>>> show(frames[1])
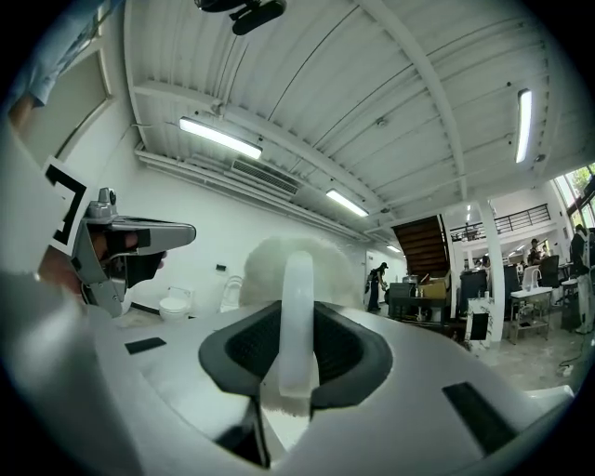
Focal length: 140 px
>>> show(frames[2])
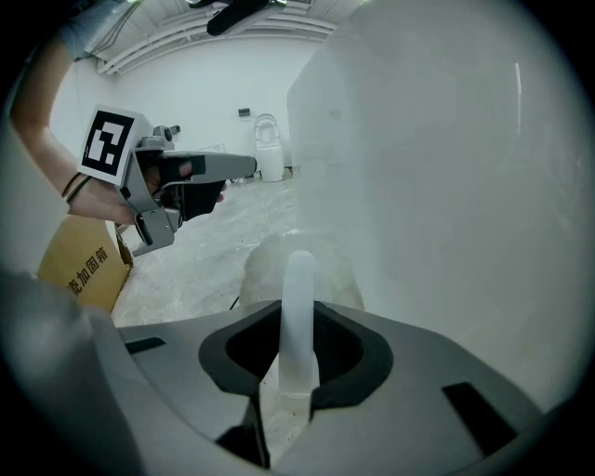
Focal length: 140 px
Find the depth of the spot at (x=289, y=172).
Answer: About 2.17 metres.
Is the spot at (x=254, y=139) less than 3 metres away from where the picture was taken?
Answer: Yes.
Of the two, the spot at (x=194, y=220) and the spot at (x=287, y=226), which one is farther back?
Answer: The spot at (x=194, y=220).
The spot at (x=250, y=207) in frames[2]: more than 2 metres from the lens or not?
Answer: No.
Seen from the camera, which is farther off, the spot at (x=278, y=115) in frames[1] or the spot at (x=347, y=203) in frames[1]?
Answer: The spot at (x=347, y=203) in frames[1].
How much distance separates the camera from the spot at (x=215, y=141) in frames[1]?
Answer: About 1.52 metres.
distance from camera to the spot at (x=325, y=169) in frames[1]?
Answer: About 2.05 metres.
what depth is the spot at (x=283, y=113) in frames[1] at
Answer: About 1.43 metres.
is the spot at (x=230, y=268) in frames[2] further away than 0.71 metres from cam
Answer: No.
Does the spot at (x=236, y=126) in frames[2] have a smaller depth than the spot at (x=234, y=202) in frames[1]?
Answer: Yes.
